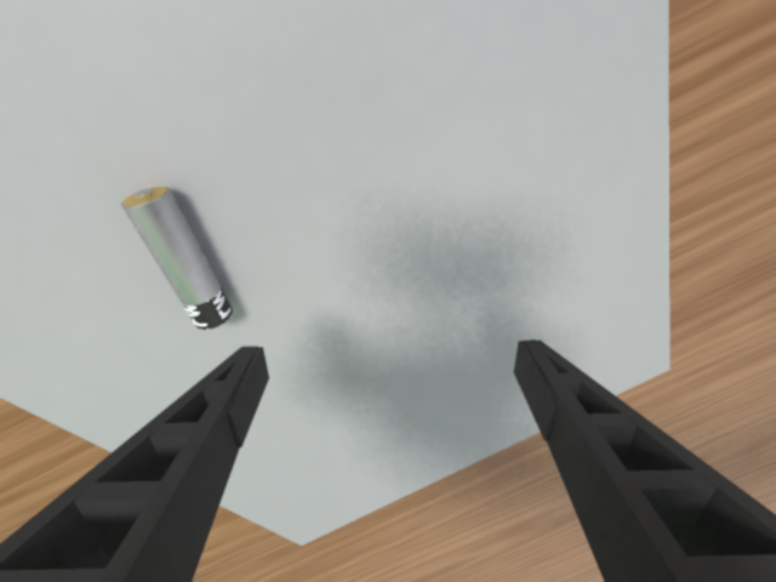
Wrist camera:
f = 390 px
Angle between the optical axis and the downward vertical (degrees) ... 38°
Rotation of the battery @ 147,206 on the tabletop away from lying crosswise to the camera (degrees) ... 81°
